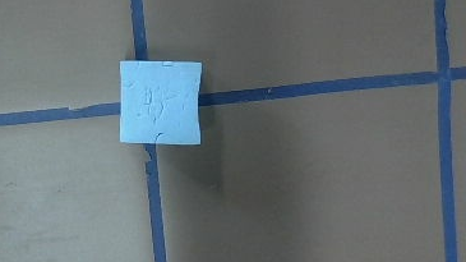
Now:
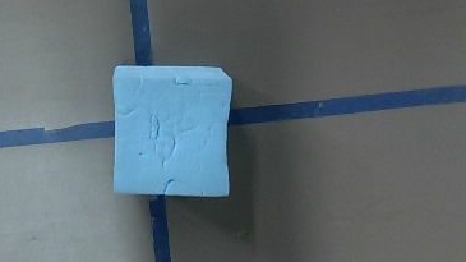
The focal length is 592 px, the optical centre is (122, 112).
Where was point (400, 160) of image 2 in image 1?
[328, 131]
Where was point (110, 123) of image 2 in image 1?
[117, 102]
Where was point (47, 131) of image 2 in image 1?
[71, 109]
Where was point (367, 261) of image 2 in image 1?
[307, 208]
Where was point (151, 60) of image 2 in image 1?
[146, 57]
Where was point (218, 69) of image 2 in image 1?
[194, 63]
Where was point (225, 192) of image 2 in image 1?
[197, 141]
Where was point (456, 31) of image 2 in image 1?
[364, 36]
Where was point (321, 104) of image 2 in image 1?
[269, 89]
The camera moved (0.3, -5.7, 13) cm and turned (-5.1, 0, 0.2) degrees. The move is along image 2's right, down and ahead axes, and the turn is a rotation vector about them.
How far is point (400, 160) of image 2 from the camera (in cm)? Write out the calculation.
In image 1: (328, 131)
Lens distortion: small
Without the rotation = (328, 131) rotated by (5.1, 0, -0.2) degrees = (328, 78)
Parallax in y = 78 - 160 = -82 px
Pixels from centre = 78 - 112 = -34 px
Depth = (focal length * move down - pixels from centre * move ahead) / parallax = (592 * (-5.7) - (-34) * 13) / (-82) = (-3374.4 - (-442)) / (-82) = -2932.4 / (-82) = 35.8 cm
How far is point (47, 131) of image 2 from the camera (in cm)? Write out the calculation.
In image 1: (71, 109)
Lens distortion: small
Without the rotation = (71, 109) rotated by (5.1, 0, -0.2) degrees = (71, 56)
Parallax in y = 56 - 131 = -75 px
Pixels from centre = 56 - 112 = -56 px
Depth = (focal length * move down - pixels from centre * move ahead) / parallax = (592 * (-5.7) - (-56) * 13) / (-75) = (-3374.4 - (-728)) / (-75) = -2646.4 / (-75) = 35.3 cm
